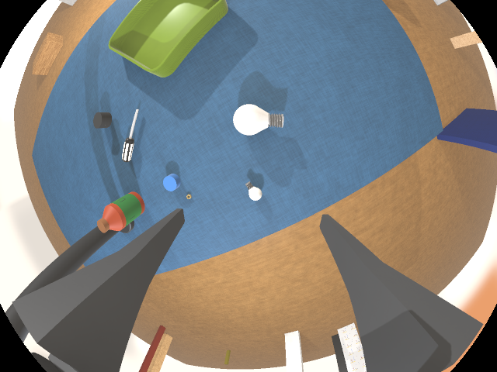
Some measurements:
Relative to the fingertips, is the cylinder at (172, 182) or the bulb at (254, 191) nearer?
(1) the bulb
(2) the cylinder
Answer: (1) the bulb
Aligning with the cylinder at (102, 120). Lateral correction? Vertical correction?
(1) left 37.0 centimeters; down 11.7 centimeters
(2) right 37.0 centimeters; up 11.7 centimeters
(3) right 37.0 centimeters; down 11.7 centimeters
(4) left 37.0 centimeters; up 11.7 centimeters
Answer: (4) left 37.0 centimeters; up 11.7 centimeters
What lateral offset separates the bin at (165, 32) from the gripper's fingertips?
(1) left 20.6 centimeters
(2) right 20.6 centimeters
Answer: (1) left 20.6 centimeters
Exercise: find the lateral displacement from the fingertips to the bottle.
(1) left 28.8 centimeters
(2) right 28.8 centimeters
Answer: (1) left 28.8 centimeters
What's the hand-relative offset to the screwdriver?
(1) right 28.5 centimeters; down 4.9 centimeters; forward 22.0 centimeters
(2) left 28.5 centimeters; down 4.9 centimeters; forward 22.0 centimeters
(3) left 28.5 centimeters; up 4.9 centimeters; forward 22.0 centimeters
(4) right 28.5 centimeters; up 4.9 centimeters; forward 22.0 centimeters
Answer: (3) left 28.5 centimeters; up 4.9 centimeters; forward 22.0 centimeters
